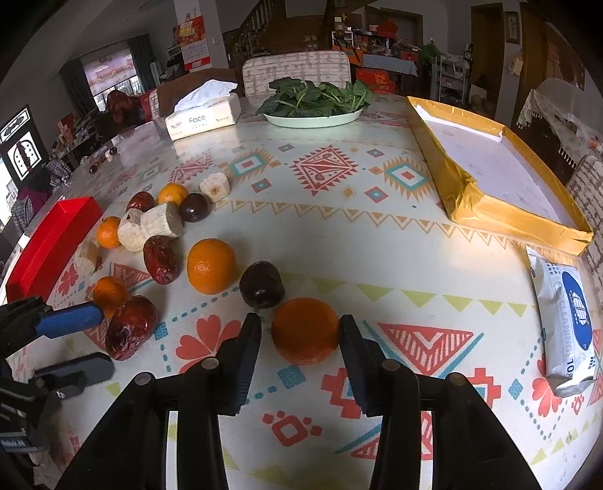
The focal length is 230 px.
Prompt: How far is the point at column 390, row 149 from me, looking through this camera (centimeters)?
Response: Depth: 25.4 centimeters.

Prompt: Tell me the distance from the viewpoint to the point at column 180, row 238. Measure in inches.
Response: I'd estimate 7.5 inches.

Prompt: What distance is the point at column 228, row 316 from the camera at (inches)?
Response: The point at column 228, row 316 sits about 5.5 inches away.

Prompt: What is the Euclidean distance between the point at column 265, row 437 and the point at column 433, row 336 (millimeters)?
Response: Approximately 111 millimeters.

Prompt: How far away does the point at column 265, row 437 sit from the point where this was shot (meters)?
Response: The point at column 265, row 437 sits about 0.094 meters away.

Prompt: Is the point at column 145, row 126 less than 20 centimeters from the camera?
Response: Nope.

